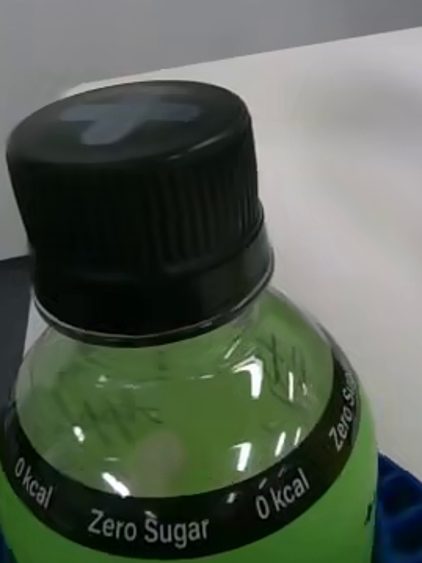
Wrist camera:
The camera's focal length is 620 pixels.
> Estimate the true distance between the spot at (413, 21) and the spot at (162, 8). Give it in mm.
700
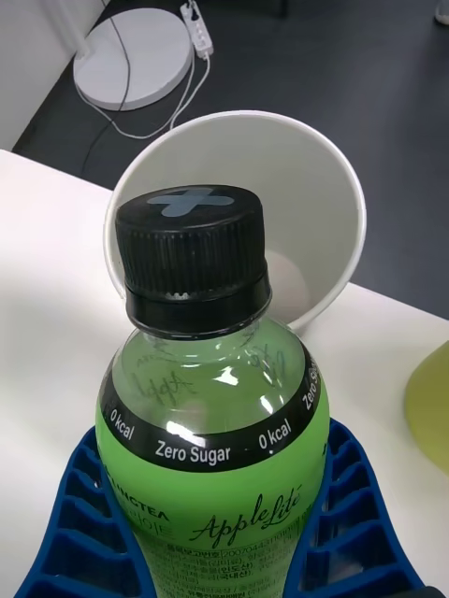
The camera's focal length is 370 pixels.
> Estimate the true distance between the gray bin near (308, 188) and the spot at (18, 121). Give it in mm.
1732
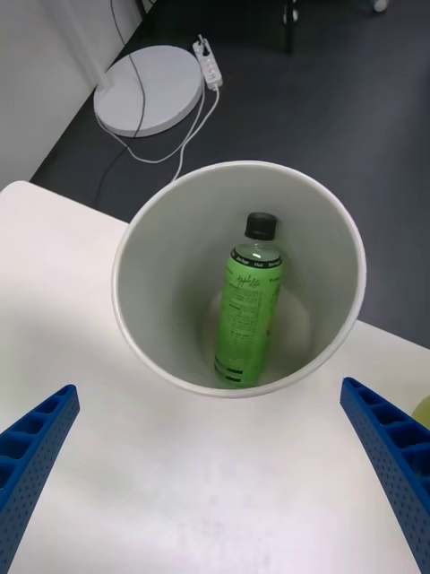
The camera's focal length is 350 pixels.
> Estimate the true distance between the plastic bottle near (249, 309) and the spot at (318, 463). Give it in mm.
213
